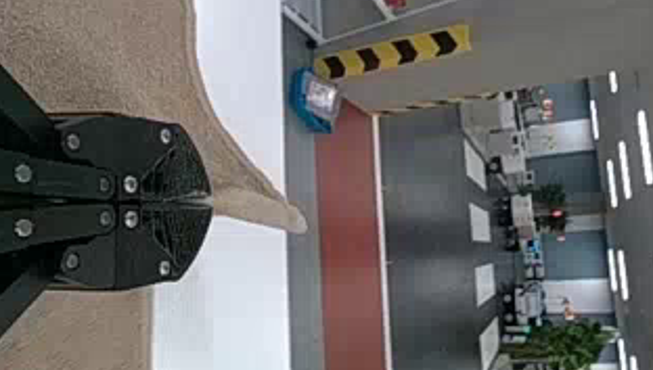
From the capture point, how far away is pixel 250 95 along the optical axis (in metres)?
0.453

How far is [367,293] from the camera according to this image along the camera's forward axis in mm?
2874

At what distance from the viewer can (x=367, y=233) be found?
2.962 metres

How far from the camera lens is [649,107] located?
666.2 centimetres

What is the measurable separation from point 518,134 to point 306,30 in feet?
23.513

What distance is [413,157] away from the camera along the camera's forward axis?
13.424ft

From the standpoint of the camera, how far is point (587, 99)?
11690 millimetres

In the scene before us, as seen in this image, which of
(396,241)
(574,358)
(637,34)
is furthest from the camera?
(574,358)

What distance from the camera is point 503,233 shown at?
978.3 centimetres

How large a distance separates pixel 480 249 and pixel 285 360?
6778 millimetres

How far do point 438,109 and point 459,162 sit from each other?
106.0cm

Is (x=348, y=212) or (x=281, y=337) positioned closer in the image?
(x=281, y=337)

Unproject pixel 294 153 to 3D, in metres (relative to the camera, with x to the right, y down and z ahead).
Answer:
(-0.154, -0.152, 2.257)

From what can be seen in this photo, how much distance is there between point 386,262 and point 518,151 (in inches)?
246.11

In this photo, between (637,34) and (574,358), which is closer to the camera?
(637,34)

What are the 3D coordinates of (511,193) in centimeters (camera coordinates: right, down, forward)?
(458.7, 20.7, 1090.1)

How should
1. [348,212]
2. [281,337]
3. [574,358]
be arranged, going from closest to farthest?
[281,337] < [348,212] < [574,358]

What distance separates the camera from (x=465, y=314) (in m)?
5.349

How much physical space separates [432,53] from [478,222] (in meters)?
5.255

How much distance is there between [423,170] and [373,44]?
7.563ft

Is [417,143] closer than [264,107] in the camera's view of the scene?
No

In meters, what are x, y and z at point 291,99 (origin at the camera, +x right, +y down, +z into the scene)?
(-0.157, -0.401, 2.163)

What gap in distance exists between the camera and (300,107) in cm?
215.5
